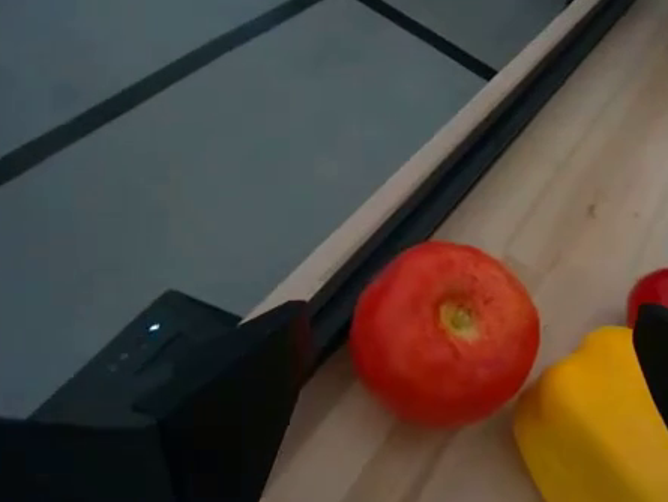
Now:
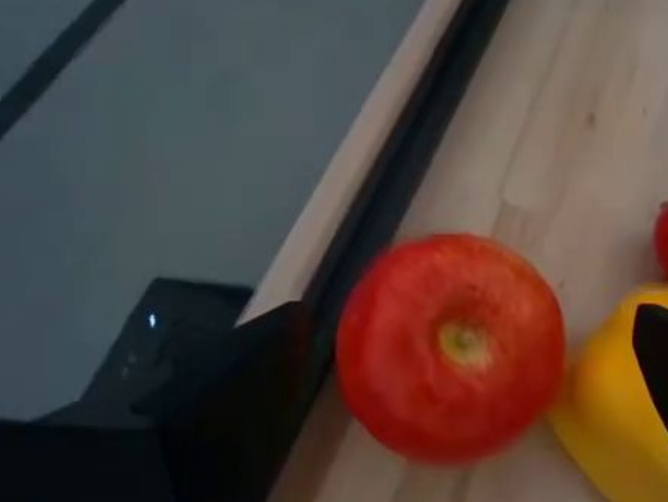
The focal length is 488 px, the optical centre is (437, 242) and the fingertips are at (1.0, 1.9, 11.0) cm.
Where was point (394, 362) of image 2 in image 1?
[402, 321]
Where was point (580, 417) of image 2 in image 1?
[540, 415]
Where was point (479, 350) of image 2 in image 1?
[469, 329]
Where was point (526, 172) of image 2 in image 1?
[530, 236]
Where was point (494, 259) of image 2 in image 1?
[494, 265]
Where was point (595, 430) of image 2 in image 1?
[551, 426]
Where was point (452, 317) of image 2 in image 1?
[453, 300]
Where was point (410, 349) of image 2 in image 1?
[417, 313]
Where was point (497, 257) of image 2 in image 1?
[497, 266]
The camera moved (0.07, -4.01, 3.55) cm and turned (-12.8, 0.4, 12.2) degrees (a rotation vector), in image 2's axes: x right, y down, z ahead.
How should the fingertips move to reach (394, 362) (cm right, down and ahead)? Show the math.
In image 1: (402, 321)
Lens distortion: small
With the camera's turn undone = (402, 321) rotated by (12.8, -0.4, -12.2) degrees = (405, 218)
Disparity in y = 218 - 362 = -144 px
Pixels from centre = 218 - 242 = -24 px
Depth = (focal length · move down - pixels from centre · move ahead) / disparity = (488 · (-4.01) - (-24) · 3.55) / (-144) = (-1956.88 - (-85.2)) / (-144) = -1871.68 / (-144) = 13.0 cm
Right of the camera = (x - centre x) · depth / focal length = (394 - 437) · 13.0 / 488 = -1.1 cm
Down from the camera = (y - centre y) · depth / focal length = (362 - 242) · 13.0 / 488 = 3.2 cm
Offset = (right, down, depth) - fingertips = (-1.1, 3.2, 13.0) - (1.0, 1.9, 11.0) = (-2.1, 1.3, 2.0) cm
Would closing now pinch that exact spot? no
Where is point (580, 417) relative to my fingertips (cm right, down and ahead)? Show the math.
In image 1: (540, 415)
Lens distortion: small
With the camera's turn undone = (540, 415) rotated by (12.8, -0.4, -12.2) degrees = (553, 277)
Disparity in y = 277 - 417 = -140 px
Pixels from centre = 277 - 242 = 35 px
Depth = (focal length · move down - pixels from centre · move ahead) / disparity = (488 · (-4.01) - 35 · 3.55) / (-140) = (-1956.88 - 124.25) / (-140) = -2081.13 / (-140) = 14.9 cm
Right of the camera = (x - centre x) · depth / focal length = (580 - 437) · 14.9 / 488 = 4.4 cm
Down from the camera = (y - centre y) · depth / focal length = (417 - 242) · 14.9 / 488 = 5.3 cm
Offset = (right, down, depth) - fingertips = (4.4, 5.3, 14.9) - (1.0, 1.9, 11.0) = (3.4, 3.4, 3.9) cm
Would closing now pinch that exact spot? no
